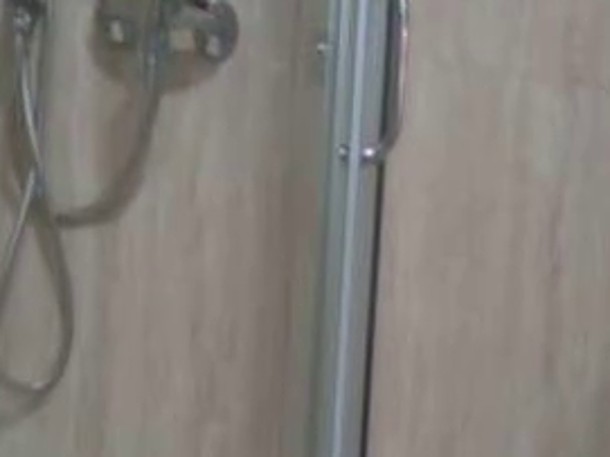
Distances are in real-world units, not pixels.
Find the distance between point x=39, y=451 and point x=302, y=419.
around 14.9in

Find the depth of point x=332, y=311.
around 30.5in

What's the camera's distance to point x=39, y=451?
around 41.9in

